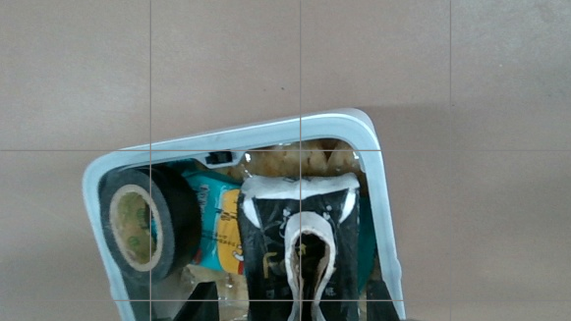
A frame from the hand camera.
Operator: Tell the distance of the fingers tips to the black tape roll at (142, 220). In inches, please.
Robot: 4 inches
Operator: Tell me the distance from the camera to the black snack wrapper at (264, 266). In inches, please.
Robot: 6 inches
